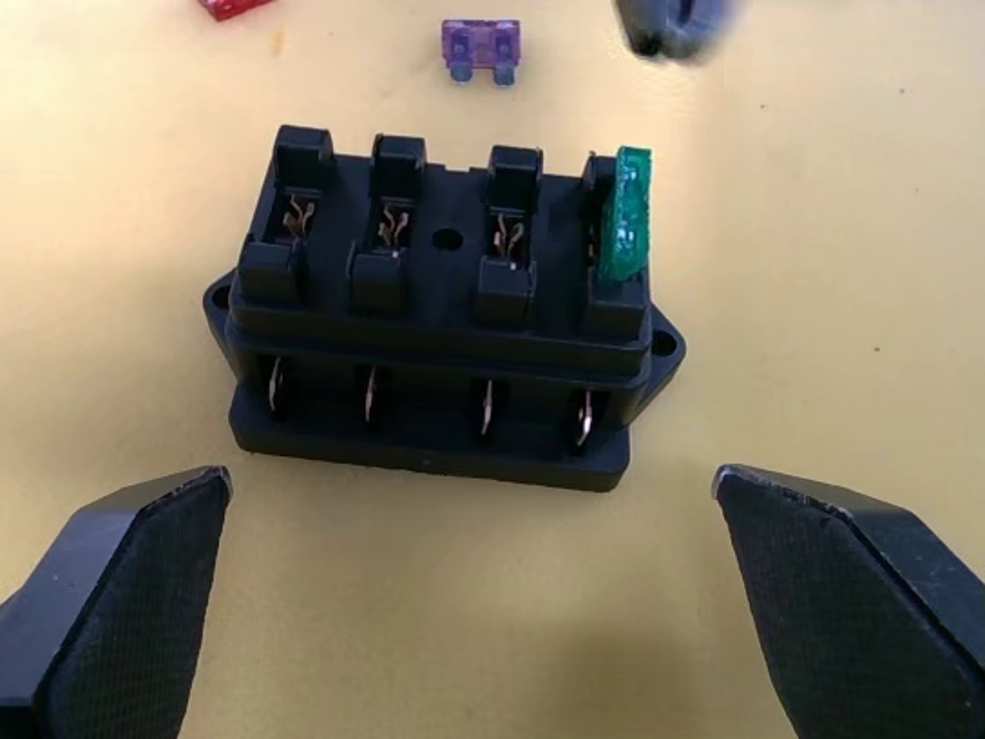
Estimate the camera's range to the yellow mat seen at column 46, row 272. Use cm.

Approximately 13.4 centimetres.

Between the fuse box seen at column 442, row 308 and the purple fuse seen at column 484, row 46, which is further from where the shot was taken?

The purple fuse.

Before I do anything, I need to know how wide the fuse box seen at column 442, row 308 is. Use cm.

Approximately 4.8 centimetres.

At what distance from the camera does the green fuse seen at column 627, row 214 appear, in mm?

Approximately 95 millimetres.

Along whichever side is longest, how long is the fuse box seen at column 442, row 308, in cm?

Approximately 7.9 centimetres.

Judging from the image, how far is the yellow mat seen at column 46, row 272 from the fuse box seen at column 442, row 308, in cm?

Approximately 8.1 centimetres.

